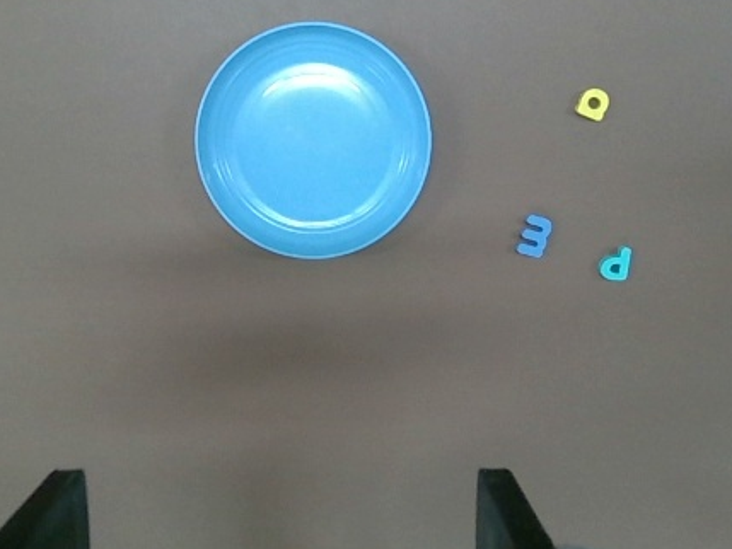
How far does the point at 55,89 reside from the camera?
1.775ft

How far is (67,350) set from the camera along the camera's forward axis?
606 mm

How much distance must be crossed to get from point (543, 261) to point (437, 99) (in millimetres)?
179

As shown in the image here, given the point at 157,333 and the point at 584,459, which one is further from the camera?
the point at 584,459

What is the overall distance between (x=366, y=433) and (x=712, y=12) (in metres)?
0.490

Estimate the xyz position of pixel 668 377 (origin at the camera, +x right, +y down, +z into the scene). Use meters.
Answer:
(0.291, 0.099, 0.663)

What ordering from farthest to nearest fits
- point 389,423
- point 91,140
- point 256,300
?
point 389,423 > point 256,300 > point 91,140

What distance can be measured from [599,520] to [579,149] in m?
0.381

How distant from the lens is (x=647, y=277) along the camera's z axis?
0.633 meters

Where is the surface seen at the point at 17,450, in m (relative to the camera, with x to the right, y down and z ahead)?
(-0.338, 0.171, 0.630)

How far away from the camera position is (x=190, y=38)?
0.539 m

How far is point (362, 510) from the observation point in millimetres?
677

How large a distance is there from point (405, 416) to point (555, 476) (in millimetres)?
167

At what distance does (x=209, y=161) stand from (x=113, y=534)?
1.293ft

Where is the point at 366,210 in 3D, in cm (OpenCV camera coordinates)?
(-0.1, -5.7, 57.9)

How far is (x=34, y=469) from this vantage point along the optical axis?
637 mm

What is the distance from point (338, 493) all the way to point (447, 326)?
0.665 ft

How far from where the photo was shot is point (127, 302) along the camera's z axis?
598mm

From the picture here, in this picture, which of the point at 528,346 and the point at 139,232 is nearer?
the point at 139,232

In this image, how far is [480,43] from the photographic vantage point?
1.840 ft

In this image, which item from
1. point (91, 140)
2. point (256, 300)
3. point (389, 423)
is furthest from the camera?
point (389, 423)

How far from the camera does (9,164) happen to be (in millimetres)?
555
